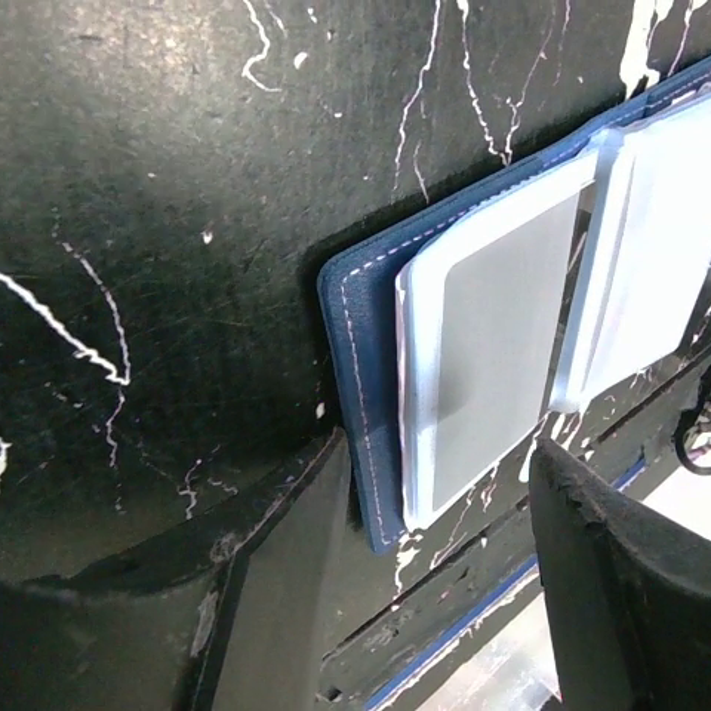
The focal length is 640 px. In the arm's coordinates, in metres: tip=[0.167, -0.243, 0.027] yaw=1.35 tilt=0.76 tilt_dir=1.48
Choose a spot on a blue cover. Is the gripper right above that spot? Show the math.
Blue cover: at (359, 273)
Going straight down, the gripper lands at: (421, 429)
Offset right in the picture ≈ -0.007 m
Offset up in the picture ≈ 0.047 m
Picture right, in the arm's axes = (cos(yaw), sin(yaw)) = (cos(1.35), sin(1.35)) = (0.219, 0.976)
Picture up, in the arm's axes = (-sin(yaw), cos(yaw)) = (-0.976, 0.219)
Move = offset right × picture right + offset up × picture up = -0.007 × (0.219, 0.976) + 0.047 × (-0.976, 0.219) = (-0.047, 0.003) m
Target = tip + move = (0.167, -0.243) + (-0.047, 0.003) = (0.120, -0.240) m
Length of the move = √((-0.047)² + 0.003²) = 0.047 m
Lined up (within 0.02 m)? 0.047 ≥ 0.02, so no
